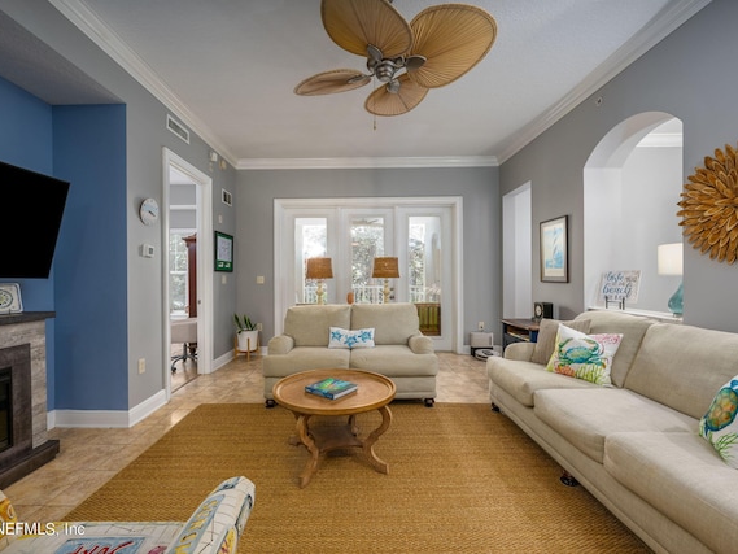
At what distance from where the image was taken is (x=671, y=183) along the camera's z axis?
3822 mm

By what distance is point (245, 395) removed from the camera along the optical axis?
3280 mm

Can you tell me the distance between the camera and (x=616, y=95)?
2.78 metres

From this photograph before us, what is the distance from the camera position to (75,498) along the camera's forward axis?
1.72 m

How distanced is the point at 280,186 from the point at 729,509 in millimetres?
4968

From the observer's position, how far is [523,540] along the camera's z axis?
1.53 meters

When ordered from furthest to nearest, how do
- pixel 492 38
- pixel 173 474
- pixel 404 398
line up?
pixel 404 398 > pixel 173 474 > pixel 492 38

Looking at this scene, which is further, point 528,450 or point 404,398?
point 404,398

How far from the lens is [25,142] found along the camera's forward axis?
2.30m

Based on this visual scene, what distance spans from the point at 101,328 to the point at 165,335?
548mm

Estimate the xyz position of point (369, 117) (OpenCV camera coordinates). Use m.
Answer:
(-0.01, -1.70, 3.56)

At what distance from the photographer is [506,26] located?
7.59 ft

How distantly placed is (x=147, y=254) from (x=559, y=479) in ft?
11.0

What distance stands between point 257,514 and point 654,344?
2443mm

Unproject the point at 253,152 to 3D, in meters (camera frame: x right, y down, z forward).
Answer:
(-1.61, -1.73, 4.56)

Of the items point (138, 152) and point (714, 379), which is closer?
point (714, 379)

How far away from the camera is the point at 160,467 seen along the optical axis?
6.61 ft

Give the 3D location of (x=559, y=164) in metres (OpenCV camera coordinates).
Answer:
(1.97, -1.17, 3.55)

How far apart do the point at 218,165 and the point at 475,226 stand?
3.66m

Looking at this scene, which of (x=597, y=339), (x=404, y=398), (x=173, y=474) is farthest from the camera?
(x=404, y=398)

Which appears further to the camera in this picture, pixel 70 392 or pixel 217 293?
pixel 217 293

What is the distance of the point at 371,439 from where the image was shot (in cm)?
206

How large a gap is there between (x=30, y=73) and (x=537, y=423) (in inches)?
157
